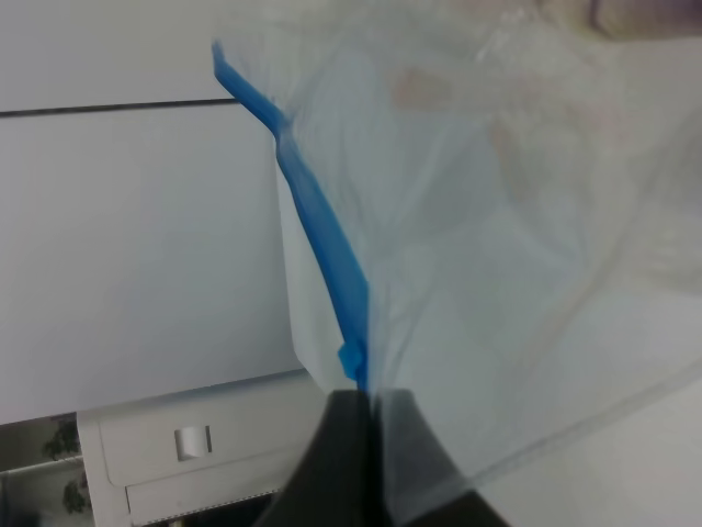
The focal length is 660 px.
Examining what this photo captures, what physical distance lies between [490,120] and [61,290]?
602 mm

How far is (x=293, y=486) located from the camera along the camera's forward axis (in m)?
0.086

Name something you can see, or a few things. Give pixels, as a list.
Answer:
- thin blue zipper strip (320, 231)

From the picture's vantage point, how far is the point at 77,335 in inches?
31.87

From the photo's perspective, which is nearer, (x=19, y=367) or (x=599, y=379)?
(x=599, y=379)

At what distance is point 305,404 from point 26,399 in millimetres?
725

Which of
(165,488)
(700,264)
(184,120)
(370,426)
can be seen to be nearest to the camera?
(370,426)

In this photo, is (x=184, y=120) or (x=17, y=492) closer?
(x=184, y=120)

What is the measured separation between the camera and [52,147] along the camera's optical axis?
2.379ft

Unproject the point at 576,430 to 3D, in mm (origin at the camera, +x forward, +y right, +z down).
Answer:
(307, 105, 75)

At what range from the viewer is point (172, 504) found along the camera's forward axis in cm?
147.4

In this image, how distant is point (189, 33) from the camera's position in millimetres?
719

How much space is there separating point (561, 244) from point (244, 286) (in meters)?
0.585

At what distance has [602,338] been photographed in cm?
29.6

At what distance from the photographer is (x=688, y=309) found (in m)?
0.266

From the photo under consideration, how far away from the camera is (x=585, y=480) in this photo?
308 mm

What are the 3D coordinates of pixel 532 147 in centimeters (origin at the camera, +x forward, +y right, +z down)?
(33.6, 9.3, -6.1)
